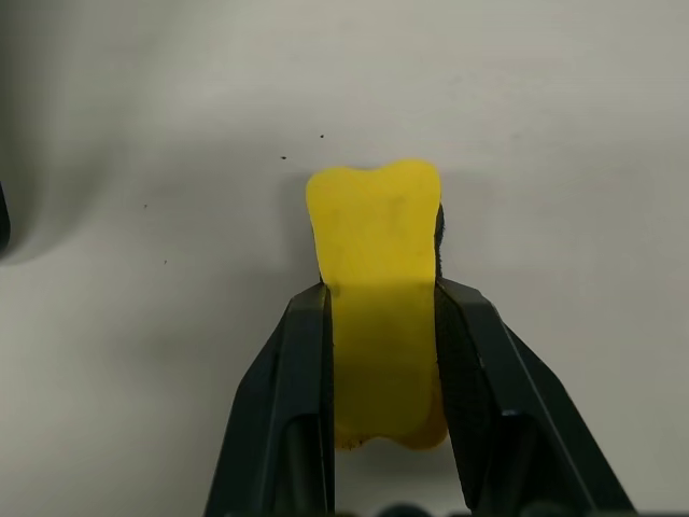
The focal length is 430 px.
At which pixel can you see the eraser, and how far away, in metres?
[379,291], 0.092 metres

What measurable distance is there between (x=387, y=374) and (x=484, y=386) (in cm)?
2.8

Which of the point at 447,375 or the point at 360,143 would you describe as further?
the point at 360,143

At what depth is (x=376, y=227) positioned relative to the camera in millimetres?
96

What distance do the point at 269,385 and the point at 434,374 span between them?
0.040 meters

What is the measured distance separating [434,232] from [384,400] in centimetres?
3.9

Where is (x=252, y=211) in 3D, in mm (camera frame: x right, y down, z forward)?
(-24, -13, 117)

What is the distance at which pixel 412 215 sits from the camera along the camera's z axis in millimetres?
97

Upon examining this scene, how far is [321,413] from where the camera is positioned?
0.062 m

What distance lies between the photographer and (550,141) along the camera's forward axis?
0.123 m

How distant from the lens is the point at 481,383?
6.6cm

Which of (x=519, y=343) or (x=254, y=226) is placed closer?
(x=519, y=343)

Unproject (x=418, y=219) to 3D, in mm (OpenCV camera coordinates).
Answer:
(18, -9, 97)

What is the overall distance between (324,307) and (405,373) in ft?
0.081

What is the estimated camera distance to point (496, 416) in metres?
0.062

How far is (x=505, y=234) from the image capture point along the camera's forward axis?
0.116 meters

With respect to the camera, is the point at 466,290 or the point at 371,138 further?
the point at 371,138

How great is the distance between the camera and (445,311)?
84mm
